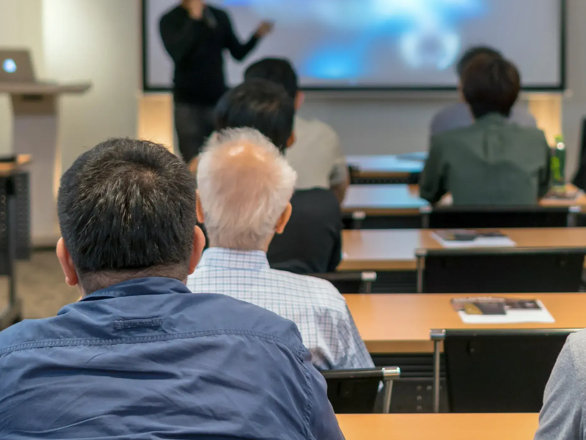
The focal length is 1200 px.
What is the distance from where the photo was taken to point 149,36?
820 cm

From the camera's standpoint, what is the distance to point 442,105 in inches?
331

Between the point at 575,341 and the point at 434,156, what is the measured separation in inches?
116

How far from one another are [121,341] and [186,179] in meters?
0.27

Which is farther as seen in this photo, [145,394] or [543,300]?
[543,300]

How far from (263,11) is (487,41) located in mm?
1565

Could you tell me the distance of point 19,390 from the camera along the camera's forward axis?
1475 millimetres

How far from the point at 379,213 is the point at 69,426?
3.32 meters

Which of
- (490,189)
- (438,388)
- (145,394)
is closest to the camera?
(145,394)

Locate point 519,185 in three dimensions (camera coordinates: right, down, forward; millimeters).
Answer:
(835, -128, 4384)

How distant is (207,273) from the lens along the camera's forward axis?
7.85 ft

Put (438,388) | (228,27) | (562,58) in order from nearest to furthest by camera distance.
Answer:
1. (438,388)
2. (228,27)
3. (562,58)

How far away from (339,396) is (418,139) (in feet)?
20.6

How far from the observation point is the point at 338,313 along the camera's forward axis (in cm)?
236

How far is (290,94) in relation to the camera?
4.52 m

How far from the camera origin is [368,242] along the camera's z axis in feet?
12.8

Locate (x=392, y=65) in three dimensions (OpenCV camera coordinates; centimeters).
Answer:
(69, -108, 832)

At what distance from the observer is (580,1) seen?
828cm

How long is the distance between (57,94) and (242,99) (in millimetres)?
4420

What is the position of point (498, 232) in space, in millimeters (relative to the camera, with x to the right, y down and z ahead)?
(691, 41, 3996)

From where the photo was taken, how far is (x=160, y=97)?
26.9ft

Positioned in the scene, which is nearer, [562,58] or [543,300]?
[543,300]

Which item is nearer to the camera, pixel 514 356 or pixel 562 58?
pixel 514 356
